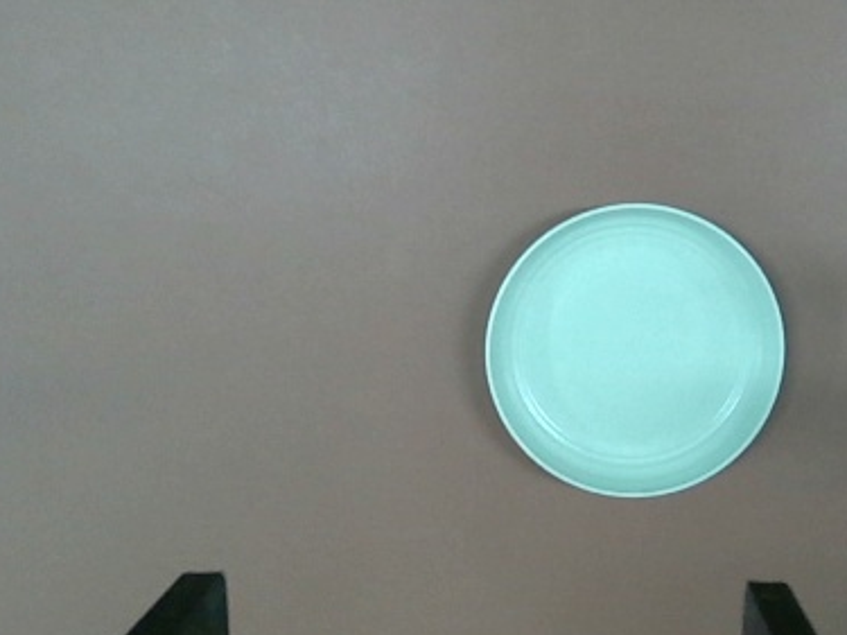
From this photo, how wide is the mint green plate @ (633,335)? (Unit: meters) I'd put it at 0.199 m.
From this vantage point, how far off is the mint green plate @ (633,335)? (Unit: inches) The camera is 23.8 in from the mint green plate @ (633,335).
